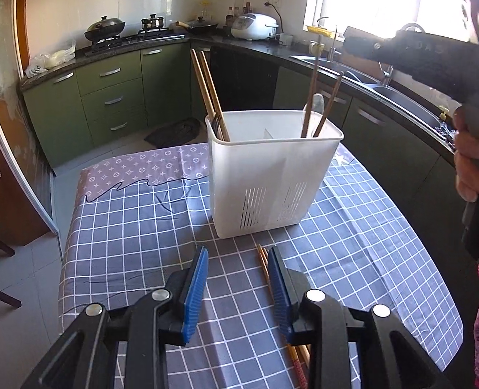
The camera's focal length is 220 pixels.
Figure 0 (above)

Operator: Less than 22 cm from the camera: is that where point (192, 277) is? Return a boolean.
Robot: true
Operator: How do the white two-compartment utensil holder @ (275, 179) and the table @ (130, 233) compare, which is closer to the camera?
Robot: white two-compartment utensil holder
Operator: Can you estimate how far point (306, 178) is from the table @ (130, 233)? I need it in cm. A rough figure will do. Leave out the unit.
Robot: 25
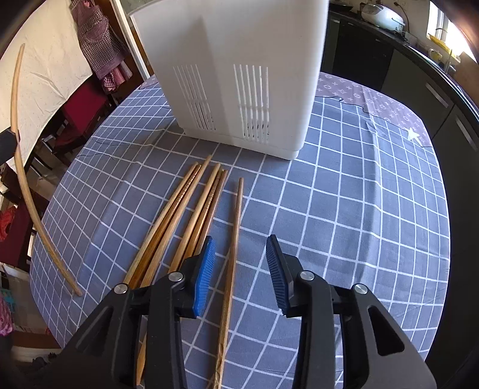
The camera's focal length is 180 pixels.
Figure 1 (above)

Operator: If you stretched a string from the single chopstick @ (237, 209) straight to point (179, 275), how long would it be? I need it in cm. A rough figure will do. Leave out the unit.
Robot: 8
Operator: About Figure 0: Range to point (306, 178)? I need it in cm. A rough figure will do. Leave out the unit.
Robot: 25
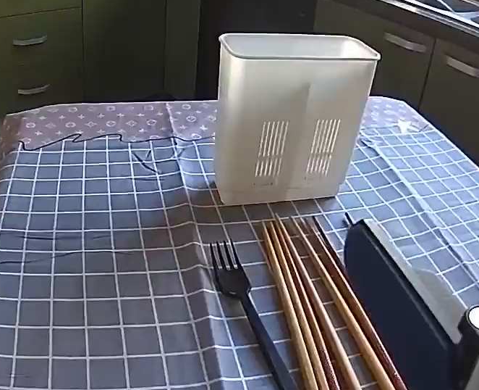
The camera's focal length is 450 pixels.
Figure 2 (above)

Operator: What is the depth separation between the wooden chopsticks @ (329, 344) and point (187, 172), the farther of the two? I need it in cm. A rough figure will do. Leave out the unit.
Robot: 16
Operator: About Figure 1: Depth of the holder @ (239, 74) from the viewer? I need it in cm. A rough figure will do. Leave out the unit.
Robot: 10
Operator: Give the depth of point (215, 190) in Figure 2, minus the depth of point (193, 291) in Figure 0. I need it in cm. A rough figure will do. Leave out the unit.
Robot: 38
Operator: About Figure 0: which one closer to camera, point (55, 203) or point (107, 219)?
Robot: point (107, 219)
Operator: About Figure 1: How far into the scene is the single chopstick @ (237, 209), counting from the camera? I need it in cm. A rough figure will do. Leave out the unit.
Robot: 15
